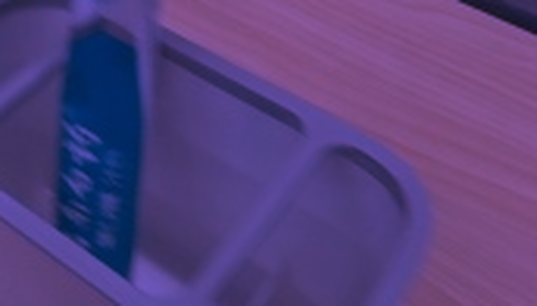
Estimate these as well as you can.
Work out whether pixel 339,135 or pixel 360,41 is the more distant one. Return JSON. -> {"result": "pixel 360,41"}
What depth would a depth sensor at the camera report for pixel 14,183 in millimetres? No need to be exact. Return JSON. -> {"result_mm": 200}
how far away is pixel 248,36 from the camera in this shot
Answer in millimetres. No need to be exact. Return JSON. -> {"result_mm": 372}
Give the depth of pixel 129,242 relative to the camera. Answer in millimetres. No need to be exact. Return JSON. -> {"result_mm": 214}
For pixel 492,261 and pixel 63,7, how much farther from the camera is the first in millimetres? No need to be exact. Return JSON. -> {"result_mm": 90}
